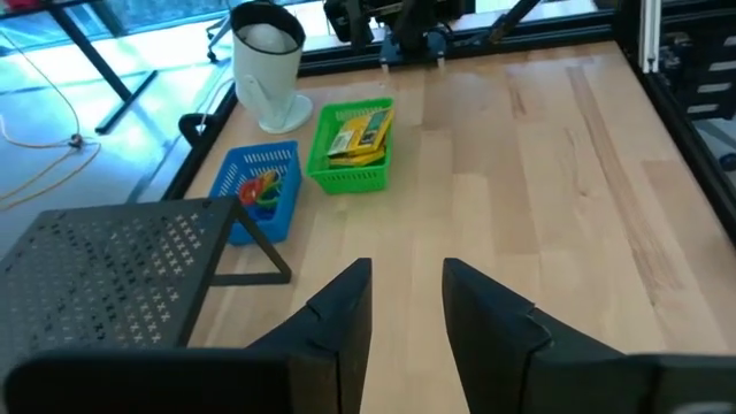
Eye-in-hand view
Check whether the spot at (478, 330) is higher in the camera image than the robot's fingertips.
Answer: no
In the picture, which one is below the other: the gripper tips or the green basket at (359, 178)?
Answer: the gripper tips
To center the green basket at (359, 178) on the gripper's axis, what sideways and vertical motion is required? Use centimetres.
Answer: 2.8 to the left, then 7.6 down
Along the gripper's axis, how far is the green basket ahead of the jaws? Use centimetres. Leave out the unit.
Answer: 39.2
